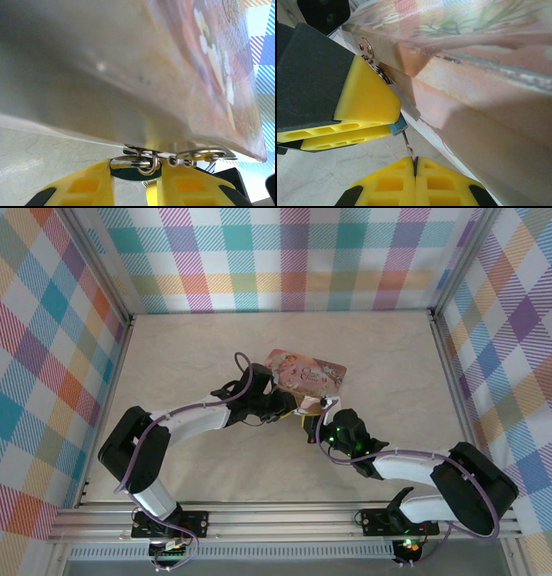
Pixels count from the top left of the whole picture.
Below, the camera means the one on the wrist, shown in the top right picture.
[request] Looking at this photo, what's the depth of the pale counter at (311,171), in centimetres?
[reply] 28.7 centimetres
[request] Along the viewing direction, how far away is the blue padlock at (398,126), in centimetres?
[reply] 10.0 centimetres
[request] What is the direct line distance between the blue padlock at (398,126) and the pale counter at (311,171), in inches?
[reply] 10.6 inches
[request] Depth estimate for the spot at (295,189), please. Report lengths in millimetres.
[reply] 285 millimetres
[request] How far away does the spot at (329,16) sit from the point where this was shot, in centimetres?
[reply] 13.6 centimetres
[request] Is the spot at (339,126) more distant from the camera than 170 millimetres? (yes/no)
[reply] No
